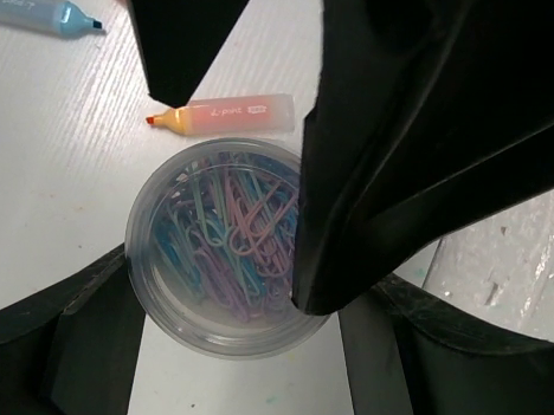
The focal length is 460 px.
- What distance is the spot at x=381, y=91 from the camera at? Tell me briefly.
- Close to 5.0 centimetres.
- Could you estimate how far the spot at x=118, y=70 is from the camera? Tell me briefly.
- Estimated at 32.0 centimetres.
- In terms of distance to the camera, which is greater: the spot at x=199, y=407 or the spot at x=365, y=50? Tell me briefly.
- The spot at x=199, y=407 lies farther out.
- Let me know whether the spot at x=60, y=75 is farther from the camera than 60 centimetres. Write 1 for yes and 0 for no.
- 0
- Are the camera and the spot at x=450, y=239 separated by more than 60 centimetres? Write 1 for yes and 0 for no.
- 0
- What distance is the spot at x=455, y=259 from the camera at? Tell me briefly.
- 35.2 centimetres from the camera.
